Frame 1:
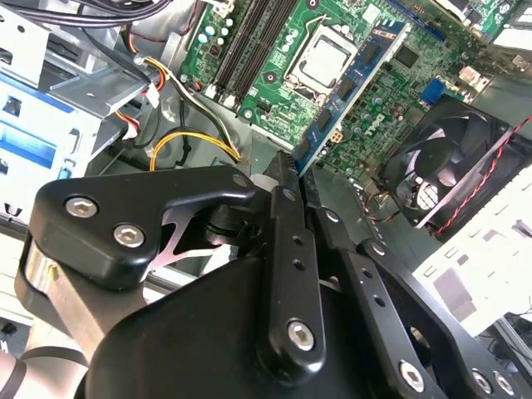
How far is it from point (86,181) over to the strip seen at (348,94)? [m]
I'd say 0.114 m.

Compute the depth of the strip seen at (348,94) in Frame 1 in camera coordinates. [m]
About 0.149 m.

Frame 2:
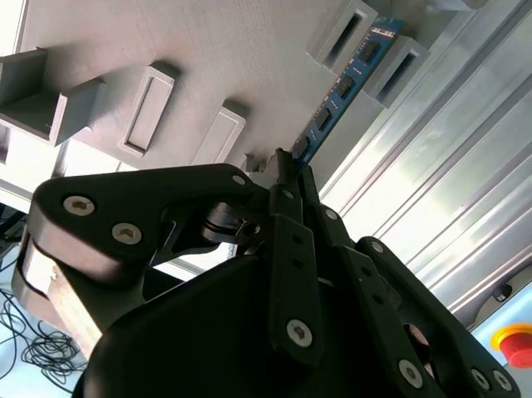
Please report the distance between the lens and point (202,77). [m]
It's about 0.197 m away.

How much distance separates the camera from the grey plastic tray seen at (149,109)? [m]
The depth is 0.198 m.

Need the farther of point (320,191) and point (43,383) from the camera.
It would be point (43,383).

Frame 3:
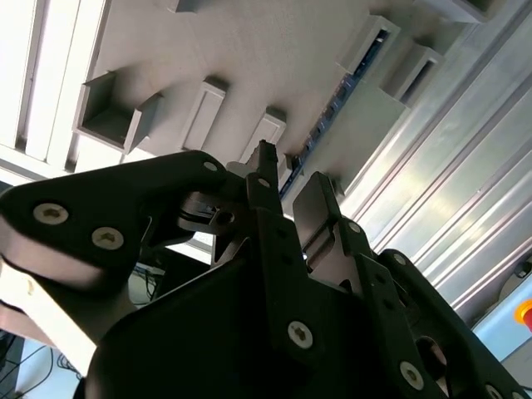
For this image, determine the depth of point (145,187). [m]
Point (145,187) sits about 0.090 m away.

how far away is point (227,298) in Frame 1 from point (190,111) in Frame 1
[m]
Straight line: 0.306 m.

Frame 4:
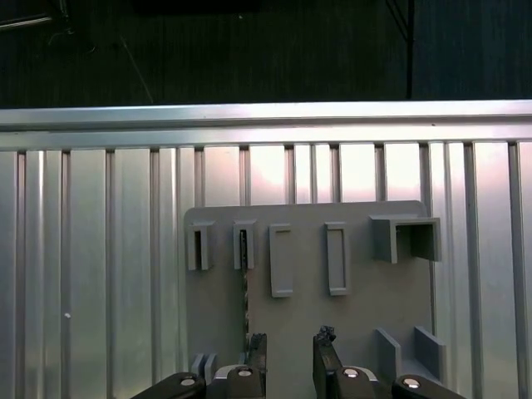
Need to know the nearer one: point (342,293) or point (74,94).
That's point (342,293).

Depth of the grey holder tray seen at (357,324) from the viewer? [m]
Looks like 0.278 m.

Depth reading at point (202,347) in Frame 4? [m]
About 0.278 m.

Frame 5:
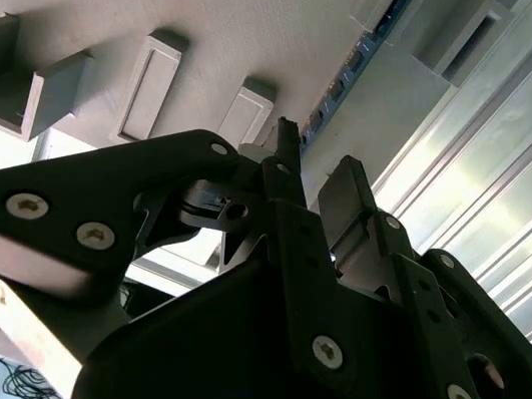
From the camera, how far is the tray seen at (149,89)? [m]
Around 0.190 m.

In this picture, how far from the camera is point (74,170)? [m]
It's about 0.084 m away.

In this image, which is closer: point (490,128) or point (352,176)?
Point (352,176) is the nearer one.

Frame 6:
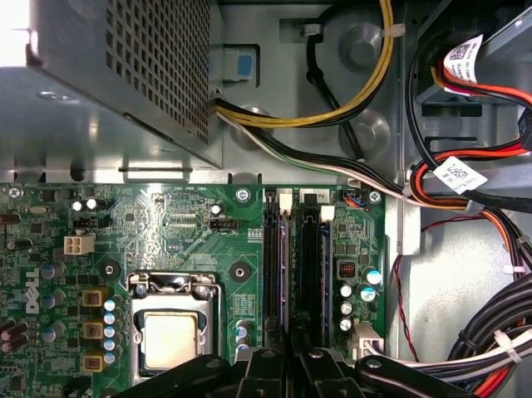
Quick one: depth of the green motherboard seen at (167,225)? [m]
About 0.187 m from the camera.

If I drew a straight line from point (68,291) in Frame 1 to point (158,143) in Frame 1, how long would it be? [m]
approx 0.259 m

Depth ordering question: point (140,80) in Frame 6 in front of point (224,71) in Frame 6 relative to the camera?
Yes.

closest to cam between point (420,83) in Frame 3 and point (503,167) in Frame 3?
Point (420,83) in Frame 3 is the nearer one.

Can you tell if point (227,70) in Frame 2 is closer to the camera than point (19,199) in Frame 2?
Yes.

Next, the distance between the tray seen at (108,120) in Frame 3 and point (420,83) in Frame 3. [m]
Around 0.211 m, point to point.

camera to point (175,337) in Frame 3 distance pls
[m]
Roughly 0.061 m from the viewpoint.

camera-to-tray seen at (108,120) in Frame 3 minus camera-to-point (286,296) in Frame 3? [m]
Just about 0.158 m.

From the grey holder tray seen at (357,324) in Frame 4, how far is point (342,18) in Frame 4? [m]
Around 1.131 m, point to point.

